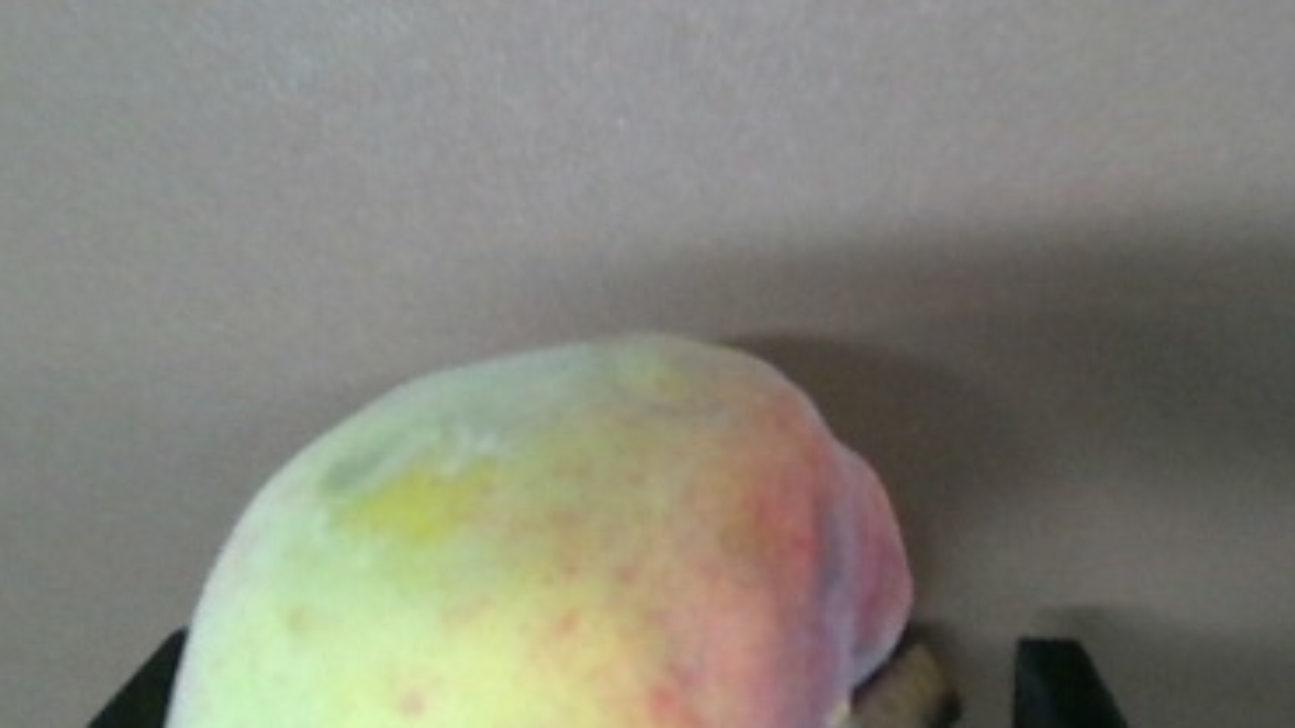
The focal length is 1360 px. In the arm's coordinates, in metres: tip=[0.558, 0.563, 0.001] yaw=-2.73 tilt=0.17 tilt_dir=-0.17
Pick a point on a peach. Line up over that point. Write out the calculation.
Peach: at (537, 631)
Going straight down, the gripper lands at: (640, 673)
Gap right in the image: about 0.005 m, after correcting for the viewing angle (in raw pixels, the point is left of the landing spot)
Gap up in the image: about 0.026 m
Image right, in the arm's axes = (cos(yaw), sin(yaw)) = (cos(-2.73), sin(-2.73)) = (-0.916, -0.400)
Image up, in the arm's axes = (-sin(yaw), cos(yaw)) = (0.400, -0.916)
Move = gap right * image right + gap up * image up = 0.005 * (-0.916, -0.400) + 0.026 * (0.400, -0.916) = (0.006, -0.026) m
Target = tip + move = (0.558, 0.563) + (0.006, -0.026) = (0.564, 0.537) m
Distance to move = sqrt(0.006^2 + (-0.026)^2) = 0.027 m
Lined up before the move (within 0.02 m)? 0.027 >= 0.02, so no
